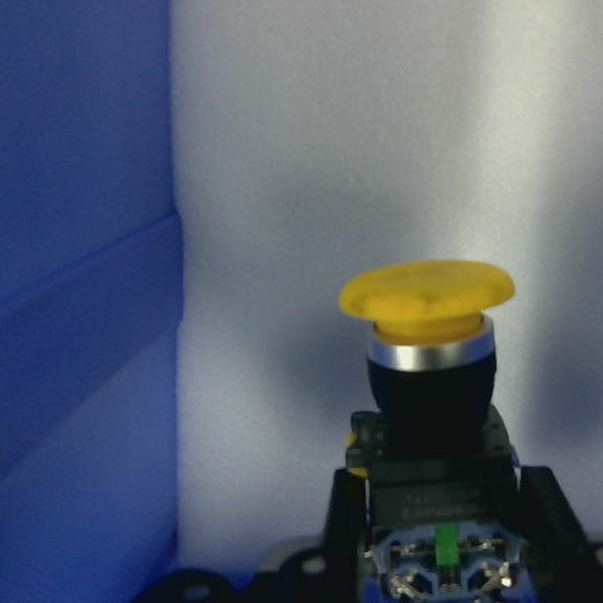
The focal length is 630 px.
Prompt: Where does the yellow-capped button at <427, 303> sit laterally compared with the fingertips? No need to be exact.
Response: About 5 millimetres to the left.

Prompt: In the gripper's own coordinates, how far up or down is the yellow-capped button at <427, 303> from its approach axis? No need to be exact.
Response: Looks like 53 millimetres up.

